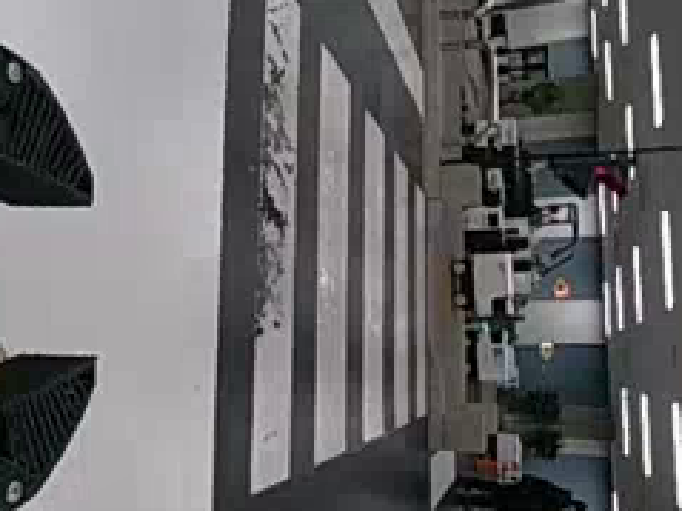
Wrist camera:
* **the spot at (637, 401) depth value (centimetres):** 1031.4
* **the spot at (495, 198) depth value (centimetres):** 909.4
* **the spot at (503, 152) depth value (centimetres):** 882.1
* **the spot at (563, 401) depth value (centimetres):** 1301.5
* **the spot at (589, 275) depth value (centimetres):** 1331.4
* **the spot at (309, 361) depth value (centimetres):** 305.2
